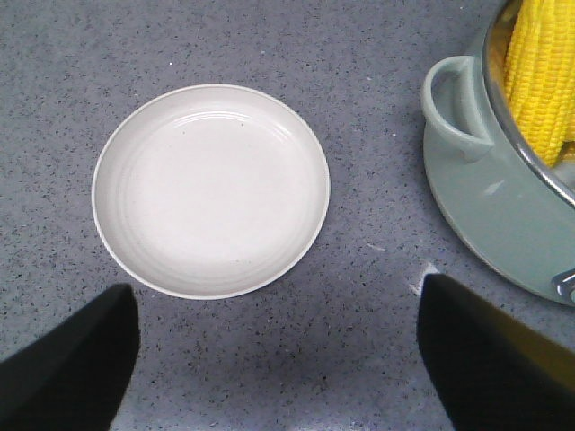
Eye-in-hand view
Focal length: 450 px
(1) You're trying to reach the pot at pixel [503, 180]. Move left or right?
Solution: right
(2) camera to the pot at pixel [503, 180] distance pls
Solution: approx. 28.6 cm
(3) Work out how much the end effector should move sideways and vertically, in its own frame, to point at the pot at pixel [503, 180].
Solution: right by 14.6 cm and down by 2.3 cm
